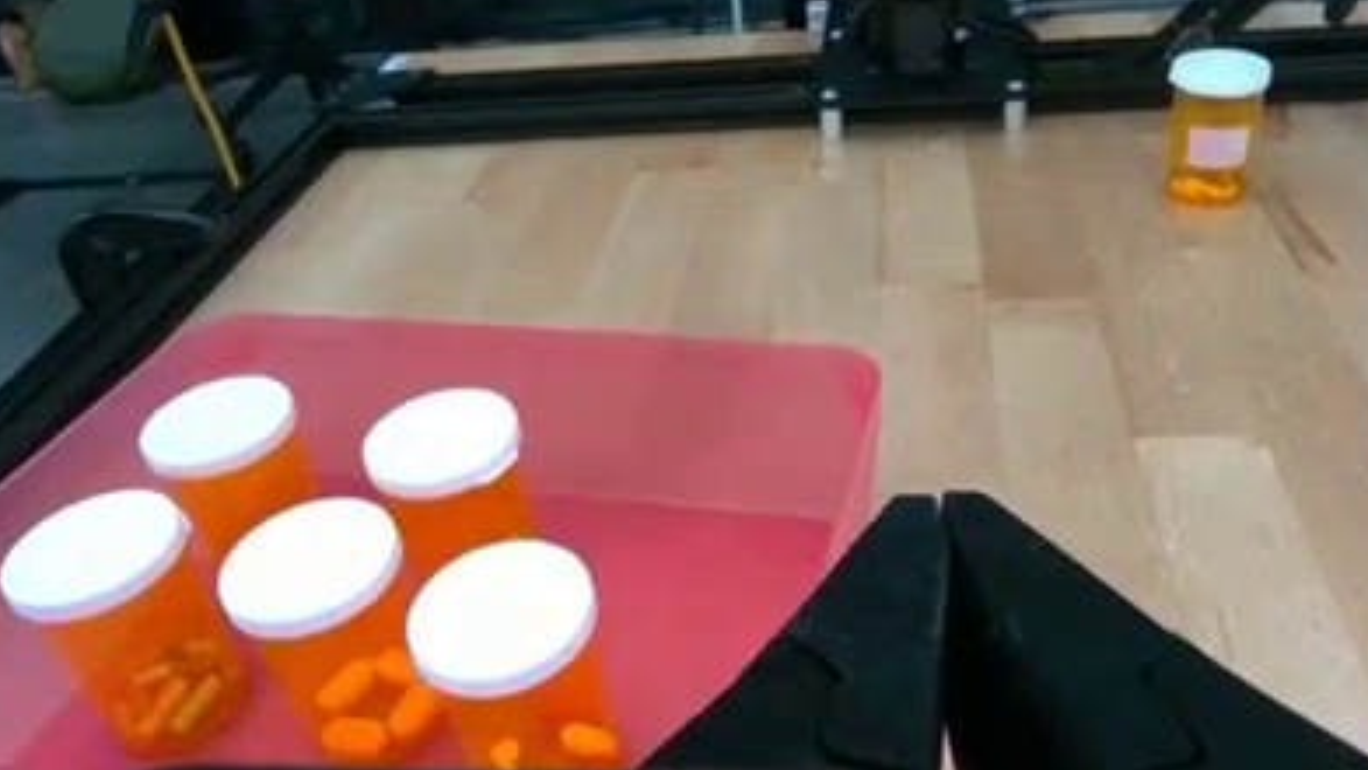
[request] How far back from the lens is the pill bottle at x=103, y=582? Answer in inches.
[reply] About 11.9 in.
[request] Roughly how long would you say the pill bottle at x=103, y=582 is? Answer in inches.
[reply] About 3.1 in.
